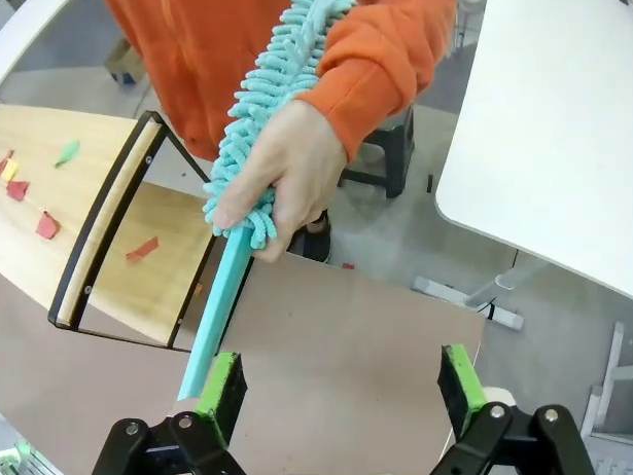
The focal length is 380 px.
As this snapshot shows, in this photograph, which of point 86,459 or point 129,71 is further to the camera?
point 129,71

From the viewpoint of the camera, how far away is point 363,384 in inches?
21.02

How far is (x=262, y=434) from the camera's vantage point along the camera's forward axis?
1.761 ft

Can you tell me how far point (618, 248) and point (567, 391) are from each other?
1.02 metres

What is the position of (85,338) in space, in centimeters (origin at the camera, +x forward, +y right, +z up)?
(66.2, -48.0, -20.9)

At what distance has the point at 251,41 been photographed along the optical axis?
48.5cm

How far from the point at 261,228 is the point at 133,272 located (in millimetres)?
340

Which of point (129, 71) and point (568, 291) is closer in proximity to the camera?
point (568, 291)

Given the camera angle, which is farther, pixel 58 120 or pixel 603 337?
pixel 603 337

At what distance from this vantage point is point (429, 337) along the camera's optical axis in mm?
537

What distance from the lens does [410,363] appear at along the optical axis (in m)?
0.53

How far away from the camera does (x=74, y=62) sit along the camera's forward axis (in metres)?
2.12

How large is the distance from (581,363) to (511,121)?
46.36 inches

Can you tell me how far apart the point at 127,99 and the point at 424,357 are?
1978 mm

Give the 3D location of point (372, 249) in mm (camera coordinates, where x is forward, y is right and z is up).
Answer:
(1488, 222, -47)

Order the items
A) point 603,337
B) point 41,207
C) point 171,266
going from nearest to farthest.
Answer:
point 41,207, point 171,266, point 603,337

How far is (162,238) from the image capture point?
1.655 feet

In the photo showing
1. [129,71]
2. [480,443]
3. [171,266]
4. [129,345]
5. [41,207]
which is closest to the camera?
[480,443]

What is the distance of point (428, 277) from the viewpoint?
1407mm

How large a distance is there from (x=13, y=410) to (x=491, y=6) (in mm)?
1557

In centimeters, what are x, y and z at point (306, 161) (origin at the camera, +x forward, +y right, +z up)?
(24.7, -0.7, 5.0)

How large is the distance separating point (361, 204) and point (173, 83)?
1.08 m

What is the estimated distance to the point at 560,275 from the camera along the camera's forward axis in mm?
1340
